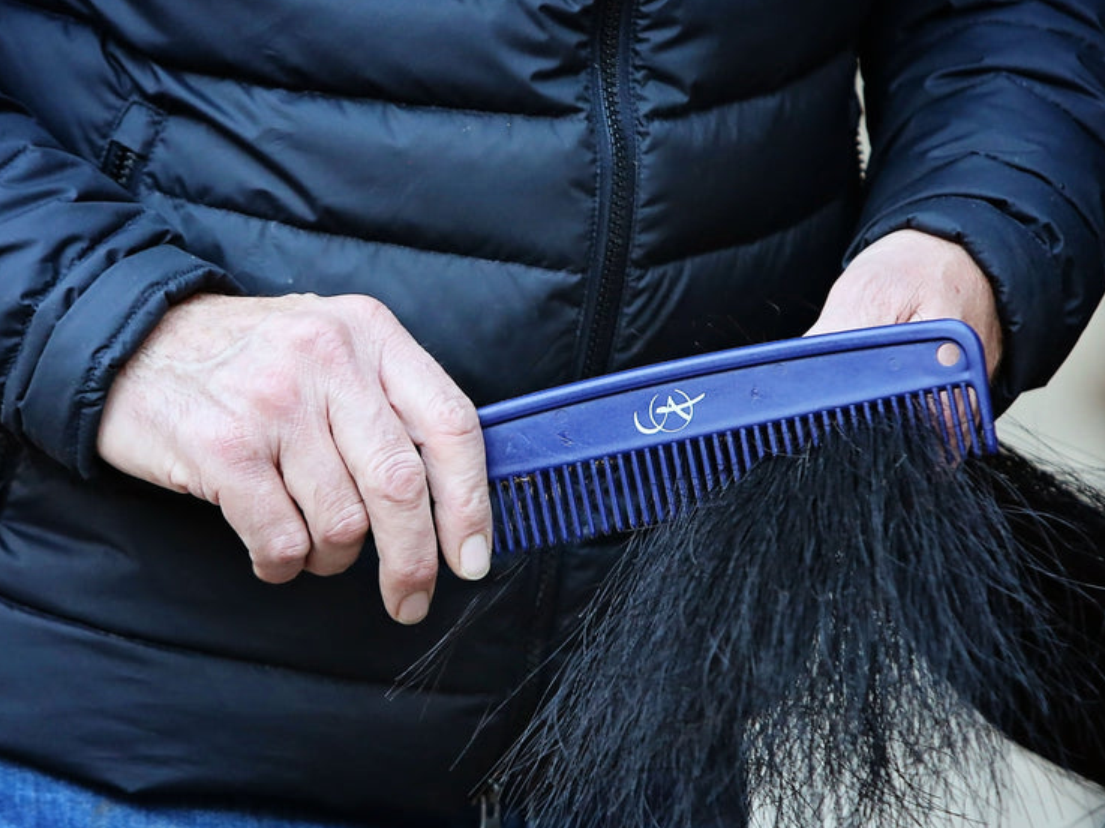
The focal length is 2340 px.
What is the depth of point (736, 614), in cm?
76.7
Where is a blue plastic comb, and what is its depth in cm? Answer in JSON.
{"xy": [717, 426], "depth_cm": 77.2}
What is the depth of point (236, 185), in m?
0.773
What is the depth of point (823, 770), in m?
0.764
